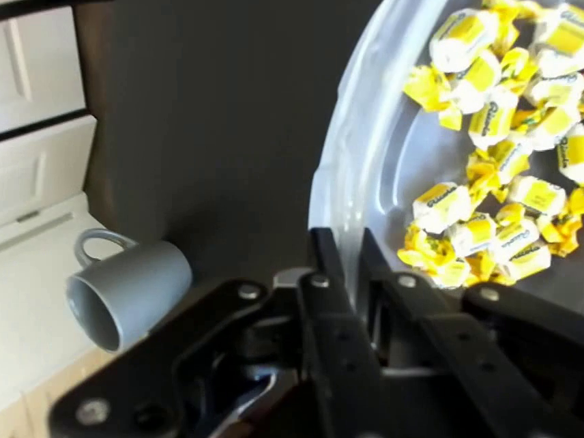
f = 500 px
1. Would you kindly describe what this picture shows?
A black gripper is at the rim of a clear bowl holding wrapped yellow and white candies, with a grey mug lying on its side nearby and white cabinet fronts at the edge.
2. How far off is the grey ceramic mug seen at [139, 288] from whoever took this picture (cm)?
Approx. 47.7cm.
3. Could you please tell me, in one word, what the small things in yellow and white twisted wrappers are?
Candies
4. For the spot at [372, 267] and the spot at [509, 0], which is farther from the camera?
The spot at [509, 0].
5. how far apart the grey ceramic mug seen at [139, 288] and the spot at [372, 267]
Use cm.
Approx. 37.9cm.
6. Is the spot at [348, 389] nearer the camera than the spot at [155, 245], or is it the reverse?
The spot at [348, 389].
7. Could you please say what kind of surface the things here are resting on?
They are on a dark, smooth countertop.
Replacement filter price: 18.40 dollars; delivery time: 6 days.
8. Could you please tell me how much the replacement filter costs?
18.40 dollars
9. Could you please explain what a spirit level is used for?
A spirit level is used to check whether a surface is perfectly horizontal or vertical.
